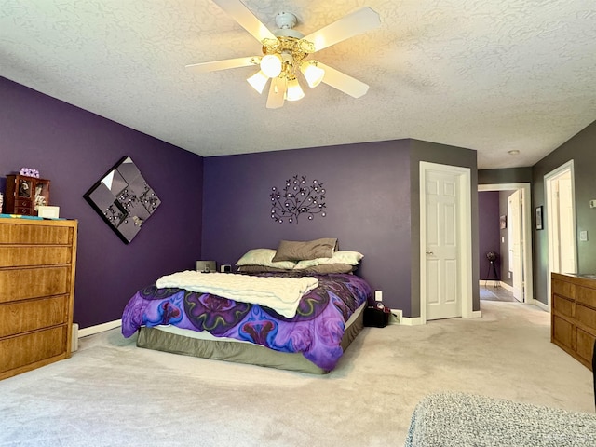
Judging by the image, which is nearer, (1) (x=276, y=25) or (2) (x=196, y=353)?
(1) (x=276, y=25)

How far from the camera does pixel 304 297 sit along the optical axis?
8.71 ft

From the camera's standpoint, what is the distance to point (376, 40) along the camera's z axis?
221 centimetres

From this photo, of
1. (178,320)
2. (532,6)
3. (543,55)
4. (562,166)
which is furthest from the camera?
(562,166)

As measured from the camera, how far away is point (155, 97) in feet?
10.3

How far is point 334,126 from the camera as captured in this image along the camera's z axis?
12.8 feet

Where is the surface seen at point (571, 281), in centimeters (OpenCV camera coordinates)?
(249, 53, 311)

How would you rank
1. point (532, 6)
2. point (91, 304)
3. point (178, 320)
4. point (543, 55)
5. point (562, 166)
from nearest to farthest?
point (532, 6)
point (543, 55)
point (178, 320)
point (91, 304)
point (562, 166)

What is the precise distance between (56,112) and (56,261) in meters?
1.50

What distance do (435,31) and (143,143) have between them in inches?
138

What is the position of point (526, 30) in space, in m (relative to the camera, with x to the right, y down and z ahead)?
(1.38, -1.17, 2.06)

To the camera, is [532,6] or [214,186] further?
[214,186]

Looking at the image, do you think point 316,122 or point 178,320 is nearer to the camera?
point 178,320

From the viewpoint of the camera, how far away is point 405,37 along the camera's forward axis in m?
2.18

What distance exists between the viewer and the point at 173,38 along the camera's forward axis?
2221mm

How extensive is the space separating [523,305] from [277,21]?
5.58 m

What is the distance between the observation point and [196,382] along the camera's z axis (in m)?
2.37

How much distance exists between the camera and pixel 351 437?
1732 mm

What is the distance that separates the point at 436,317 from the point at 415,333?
33.0 inches

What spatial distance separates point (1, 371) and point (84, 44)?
2300mm

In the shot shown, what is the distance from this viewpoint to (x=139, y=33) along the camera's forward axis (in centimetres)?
217

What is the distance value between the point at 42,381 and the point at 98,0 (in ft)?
8.00

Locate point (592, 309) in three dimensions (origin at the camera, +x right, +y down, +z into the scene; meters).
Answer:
(2.37, 0.69, 2.75)
